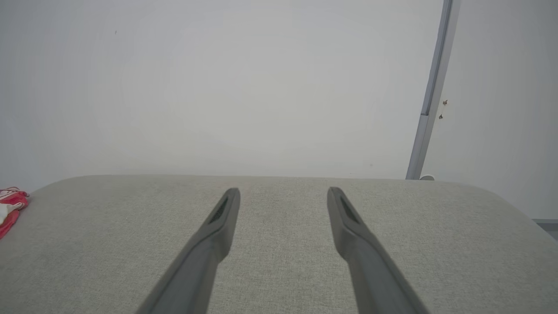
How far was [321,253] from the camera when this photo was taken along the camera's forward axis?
0.914 feet

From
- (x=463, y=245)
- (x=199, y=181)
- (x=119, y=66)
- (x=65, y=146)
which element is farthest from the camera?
(x=65, y=146)

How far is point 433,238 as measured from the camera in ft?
0.96

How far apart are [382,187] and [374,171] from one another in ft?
0.69

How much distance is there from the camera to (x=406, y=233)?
0.998 ft

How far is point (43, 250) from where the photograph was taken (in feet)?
1.04

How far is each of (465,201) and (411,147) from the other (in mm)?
232

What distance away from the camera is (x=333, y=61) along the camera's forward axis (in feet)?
1.70

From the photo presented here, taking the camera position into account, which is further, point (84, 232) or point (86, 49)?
point (86, 49)

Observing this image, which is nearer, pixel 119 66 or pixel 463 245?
pixel 463 245

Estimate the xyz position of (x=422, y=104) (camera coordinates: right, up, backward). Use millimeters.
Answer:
(358, 127, -531)

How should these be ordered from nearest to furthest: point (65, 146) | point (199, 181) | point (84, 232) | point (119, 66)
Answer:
point (84, 232) < point (199, 181) < point (119, 66) < point (65, 146)

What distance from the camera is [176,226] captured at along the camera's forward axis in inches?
13.35

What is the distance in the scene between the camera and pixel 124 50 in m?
0.56

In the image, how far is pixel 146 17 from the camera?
0.52 meters

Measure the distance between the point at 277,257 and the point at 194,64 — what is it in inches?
19.93

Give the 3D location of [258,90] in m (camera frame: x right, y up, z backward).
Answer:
(-0.051, 0.171, -0.565)

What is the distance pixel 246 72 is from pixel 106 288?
1.618ft

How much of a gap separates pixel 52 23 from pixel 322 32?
28.24 inches

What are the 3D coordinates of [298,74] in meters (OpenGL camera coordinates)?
(0.051, 0.203, -0.538)

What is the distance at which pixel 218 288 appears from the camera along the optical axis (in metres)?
0.24

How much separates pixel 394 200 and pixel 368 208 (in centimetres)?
6.0

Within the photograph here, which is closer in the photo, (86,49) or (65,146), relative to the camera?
(86,49)
